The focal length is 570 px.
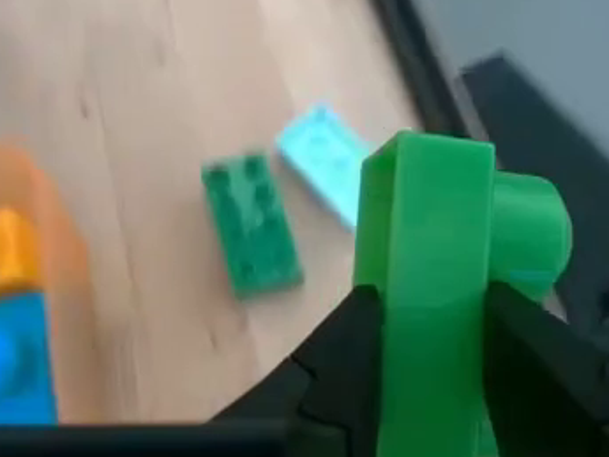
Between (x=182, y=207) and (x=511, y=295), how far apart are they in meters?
0.212

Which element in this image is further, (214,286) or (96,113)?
(96,113)

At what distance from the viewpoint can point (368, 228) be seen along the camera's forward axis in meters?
0.116

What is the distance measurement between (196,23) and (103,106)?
0.069 meters

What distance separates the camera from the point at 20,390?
21.3cm

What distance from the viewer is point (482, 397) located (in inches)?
3.66

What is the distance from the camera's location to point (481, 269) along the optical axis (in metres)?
0.098

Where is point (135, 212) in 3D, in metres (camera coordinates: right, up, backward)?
(-0.080, 0.008, -0.282)

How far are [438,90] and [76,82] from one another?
0.189 m

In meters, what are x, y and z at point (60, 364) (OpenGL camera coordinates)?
(-0.085, -0.048, -0.213)

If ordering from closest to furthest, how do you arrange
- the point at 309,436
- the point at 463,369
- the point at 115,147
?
the point at 309,436, the point at 463,369, the point at 115,147

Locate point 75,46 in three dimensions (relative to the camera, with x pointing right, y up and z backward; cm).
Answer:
(-12.2, 9.8, -31.7)

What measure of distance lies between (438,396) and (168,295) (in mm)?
192

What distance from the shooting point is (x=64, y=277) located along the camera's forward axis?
9.17 inches

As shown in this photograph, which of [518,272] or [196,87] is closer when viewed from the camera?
[518,272]

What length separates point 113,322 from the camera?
0.868 feet

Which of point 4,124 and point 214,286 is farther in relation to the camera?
point 4,124

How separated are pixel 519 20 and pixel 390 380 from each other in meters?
1.286

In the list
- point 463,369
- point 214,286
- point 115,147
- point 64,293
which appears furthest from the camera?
point 115,147

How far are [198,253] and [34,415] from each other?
93 mm

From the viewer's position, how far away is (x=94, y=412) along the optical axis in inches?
9.42

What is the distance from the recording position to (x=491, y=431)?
99mm

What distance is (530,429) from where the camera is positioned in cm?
7.4
